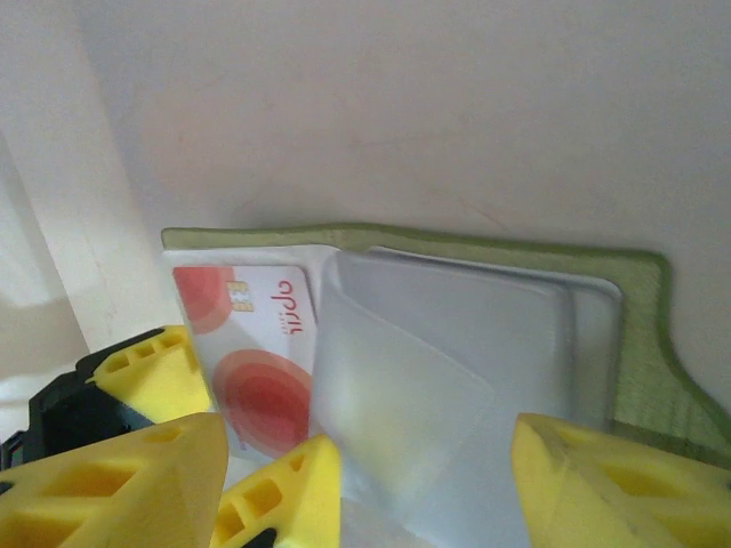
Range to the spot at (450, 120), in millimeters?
The depth is 101 millimeters.
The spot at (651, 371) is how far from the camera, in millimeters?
88 millimeters, roughly.
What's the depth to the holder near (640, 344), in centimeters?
The camera is 8.8 centimeters from the holder near (640, 344).
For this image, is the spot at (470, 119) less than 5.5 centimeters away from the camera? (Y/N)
N
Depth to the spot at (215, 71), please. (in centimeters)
Somewhere near 15.9 centimeters.
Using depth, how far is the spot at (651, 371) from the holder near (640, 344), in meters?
~0.006 meters
